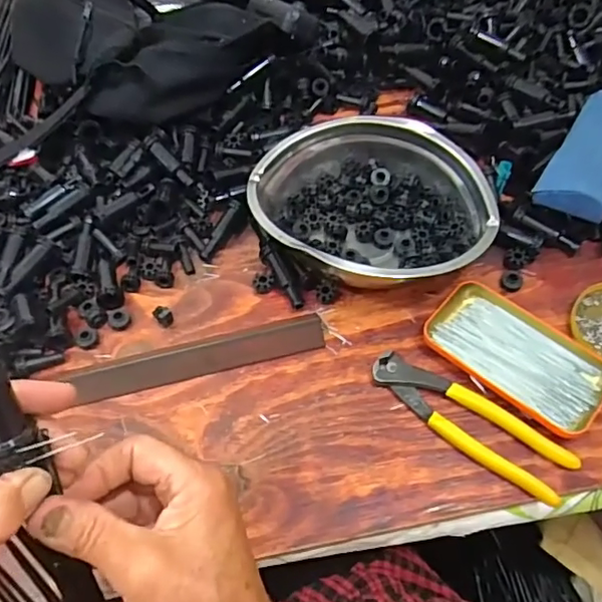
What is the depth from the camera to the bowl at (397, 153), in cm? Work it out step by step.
Edge pixels: (246, 201), (496, 201)
Real size across the view ≈ 22.9 cm
Size in pixels = 496 - 246 = 250 px
Focal length ≈ 570 px
Distance = focal length * real size / size in pixels = 570 * 22.9 / 250 = 52.2 cm
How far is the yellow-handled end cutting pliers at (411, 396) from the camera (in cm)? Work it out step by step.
Edge pixels: (373, 380), (559, 496)
Real size across the view ≈ 17.1 cm
Size in pixels = sqrt((559 - 373)^2 + (496 - 380)^2) = 219 px
Distance = focal length * real size / size in pixels = 570 * 17.1 / 219 = 44.5 cm
